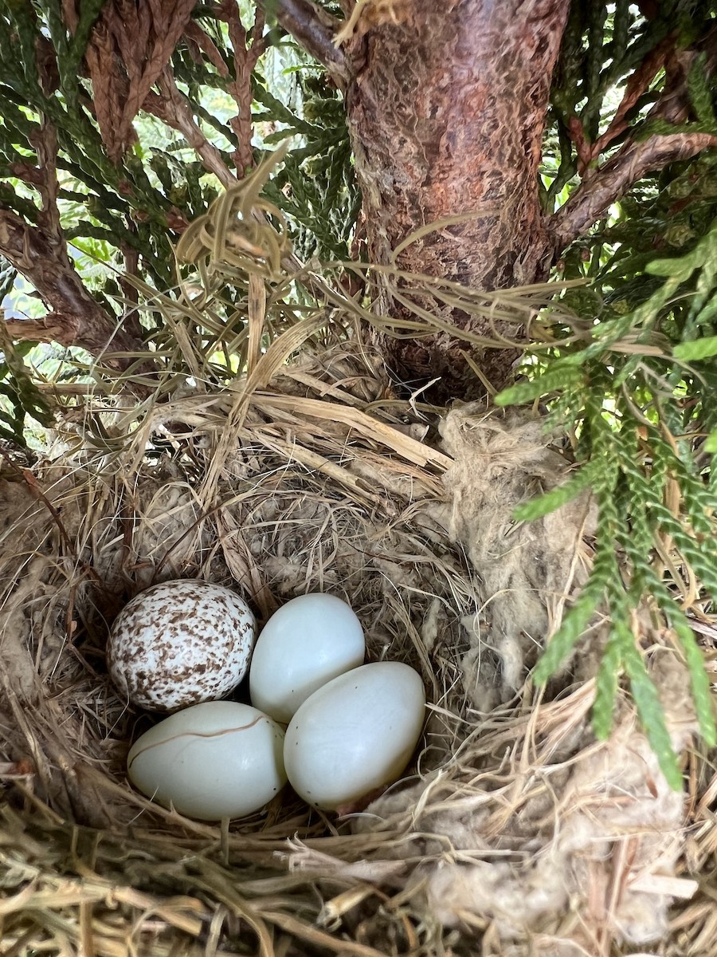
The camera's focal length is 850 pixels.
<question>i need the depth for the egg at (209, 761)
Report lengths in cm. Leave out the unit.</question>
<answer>10</answer>
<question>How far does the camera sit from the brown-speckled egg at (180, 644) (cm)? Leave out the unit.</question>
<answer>10</answer>
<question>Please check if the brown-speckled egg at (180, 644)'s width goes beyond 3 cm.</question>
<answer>No.</answer>
